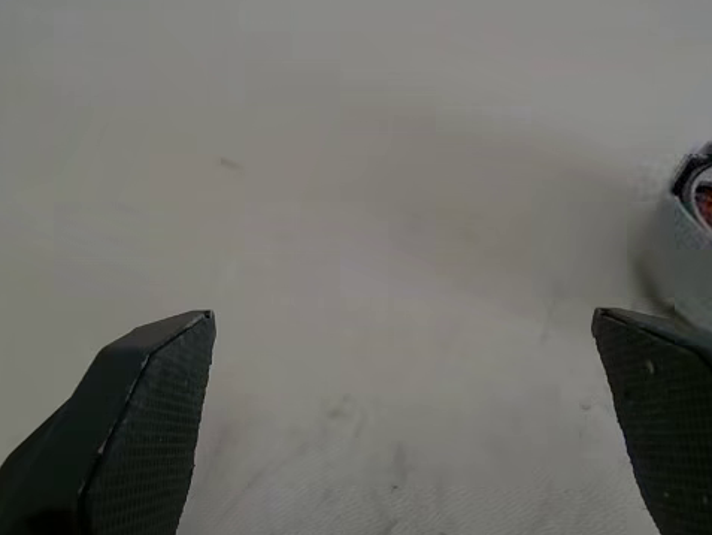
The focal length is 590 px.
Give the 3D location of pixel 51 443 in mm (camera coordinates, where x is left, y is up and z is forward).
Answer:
(33, -19, 62)

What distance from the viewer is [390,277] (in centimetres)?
17.8

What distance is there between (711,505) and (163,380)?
0.233ft

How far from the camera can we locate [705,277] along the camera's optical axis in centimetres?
15.4

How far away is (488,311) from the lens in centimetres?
16.6

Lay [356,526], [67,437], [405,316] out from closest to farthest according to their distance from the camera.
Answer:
[67,437], [356,526], [405,316]

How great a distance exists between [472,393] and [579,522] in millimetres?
37

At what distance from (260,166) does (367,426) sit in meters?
0.130

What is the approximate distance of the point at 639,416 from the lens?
8.9 centimetres

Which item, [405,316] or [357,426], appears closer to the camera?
[357,426]

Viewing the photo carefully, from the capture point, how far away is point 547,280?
17.9 cm

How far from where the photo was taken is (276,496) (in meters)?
0.120

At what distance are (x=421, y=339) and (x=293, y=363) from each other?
0.114 feet

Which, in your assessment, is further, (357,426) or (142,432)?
(357,426)

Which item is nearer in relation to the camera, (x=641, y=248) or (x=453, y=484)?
(x=453, y=484)

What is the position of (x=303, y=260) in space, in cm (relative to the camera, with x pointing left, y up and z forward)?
(1.7, 0.2, 18.3)

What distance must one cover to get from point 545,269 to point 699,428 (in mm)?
113

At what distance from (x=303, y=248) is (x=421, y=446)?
0.263ft

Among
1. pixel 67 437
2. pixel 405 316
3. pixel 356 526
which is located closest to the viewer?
pixel 67 437

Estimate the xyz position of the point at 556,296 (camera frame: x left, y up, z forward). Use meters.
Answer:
(-0.058, -0.009, 0.173)

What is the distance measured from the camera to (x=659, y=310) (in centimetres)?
17.2

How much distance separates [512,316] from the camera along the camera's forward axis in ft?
0.541

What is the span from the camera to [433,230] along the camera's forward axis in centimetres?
19.8
